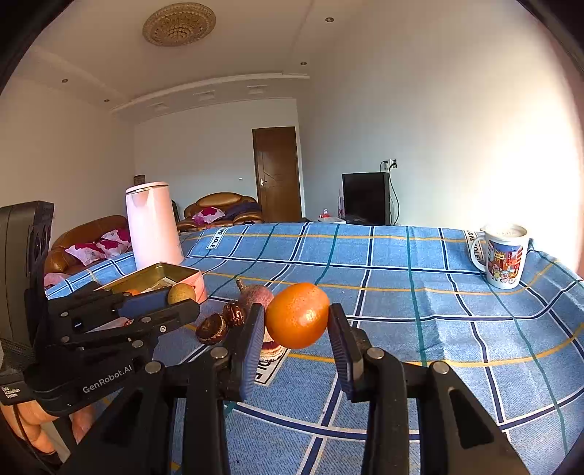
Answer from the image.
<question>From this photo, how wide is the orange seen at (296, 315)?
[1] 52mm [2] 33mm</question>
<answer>2</answer>
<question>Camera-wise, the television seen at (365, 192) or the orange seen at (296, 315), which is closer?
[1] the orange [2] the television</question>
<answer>1</answer>
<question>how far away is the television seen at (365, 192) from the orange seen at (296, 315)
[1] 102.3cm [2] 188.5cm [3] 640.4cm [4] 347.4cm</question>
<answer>2</answer>
